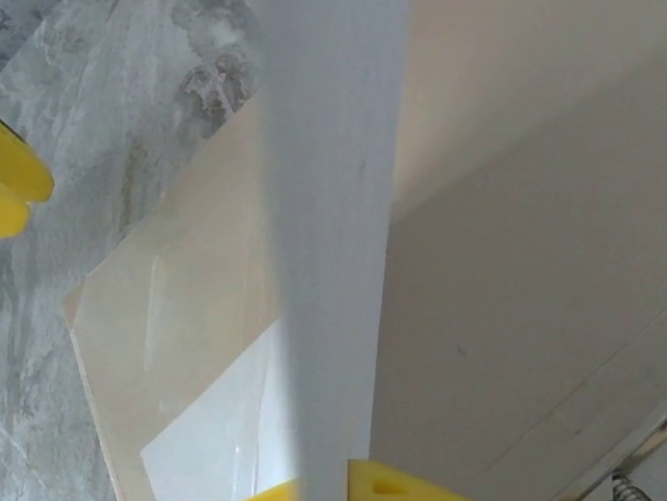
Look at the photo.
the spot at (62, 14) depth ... 22.0 in.
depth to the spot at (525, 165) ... 8.2 in.
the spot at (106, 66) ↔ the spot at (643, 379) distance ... 17.5 in.
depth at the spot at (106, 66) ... 17.8 in.
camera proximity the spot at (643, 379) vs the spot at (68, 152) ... The spot at (643, 379).
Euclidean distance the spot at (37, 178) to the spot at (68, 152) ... 4.7 in.
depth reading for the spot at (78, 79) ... 18.6 in.
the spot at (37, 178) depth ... 12.5 in.
